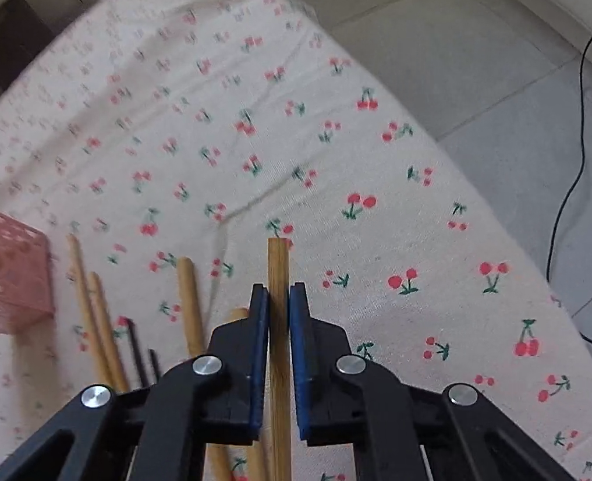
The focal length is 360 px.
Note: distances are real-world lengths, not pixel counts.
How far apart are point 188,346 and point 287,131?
13.2cm

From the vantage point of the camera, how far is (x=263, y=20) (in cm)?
24.4

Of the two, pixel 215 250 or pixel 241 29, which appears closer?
pixel 215 250

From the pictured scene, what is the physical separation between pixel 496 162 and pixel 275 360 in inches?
16.97

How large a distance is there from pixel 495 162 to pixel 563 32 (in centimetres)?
32.4

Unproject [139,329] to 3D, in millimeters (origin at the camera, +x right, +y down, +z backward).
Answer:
(-90, 53, -190)

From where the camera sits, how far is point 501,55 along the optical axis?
1.512 feet

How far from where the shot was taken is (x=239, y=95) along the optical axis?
0.222m

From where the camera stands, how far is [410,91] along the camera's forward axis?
19.15 inches

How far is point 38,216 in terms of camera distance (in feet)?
0.818

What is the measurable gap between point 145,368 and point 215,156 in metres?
0.133

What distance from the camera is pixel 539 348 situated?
13.2 cm

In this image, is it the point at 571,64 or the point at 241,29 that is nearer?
the point at 241,29

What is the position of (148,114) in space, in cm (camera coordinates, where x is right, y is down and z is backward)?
(-11.1, -9.4, -24.2)

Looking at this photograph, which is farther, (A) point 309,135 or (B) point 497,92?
(B) point 497,92

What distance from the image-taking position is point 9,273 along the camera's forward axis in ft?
0.602

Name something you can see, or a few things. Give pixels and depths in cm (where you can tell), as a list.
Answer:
- black cable (573, 186)
- loose chopsticks (188, 307): 18.2 cm

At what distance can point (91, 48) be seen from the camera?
30.1 cm
